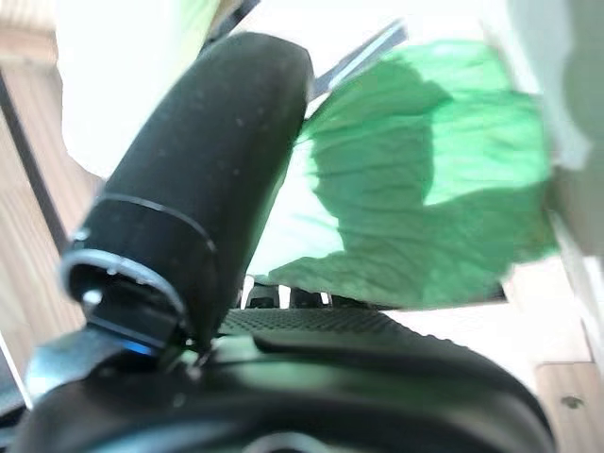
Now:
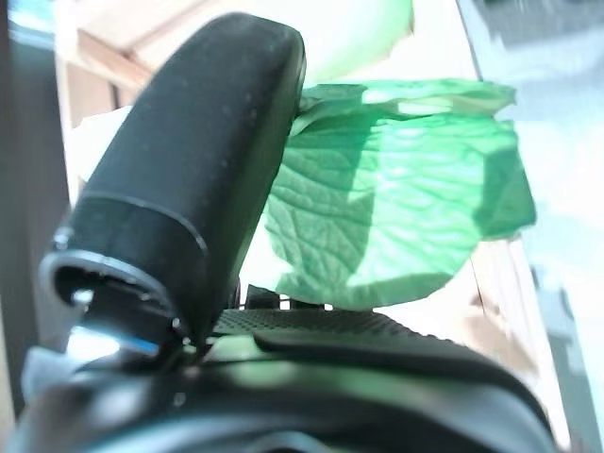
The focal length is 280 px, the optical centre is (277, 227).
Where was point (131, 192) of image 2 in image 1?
moved
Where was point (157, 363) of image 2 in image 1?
on the gripper
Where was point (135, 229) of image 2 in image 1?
on the gripper
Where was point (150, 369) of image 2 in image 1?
on the gripper
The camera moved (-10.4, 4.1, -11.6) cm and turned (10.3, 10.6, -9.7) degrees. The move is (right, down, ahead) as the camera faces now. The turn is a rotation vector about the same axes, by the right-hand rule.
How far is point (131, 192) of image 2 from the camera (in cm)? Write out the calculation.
Match in image 1: it moved, so can't triangulate
Estimated depth ≈ 4.8 cm
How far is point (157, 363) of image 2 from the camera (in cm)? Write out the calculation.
Match in image 1: it moves with the camera, so can't triangulate
Estimated depth ≈ 4.6 cm
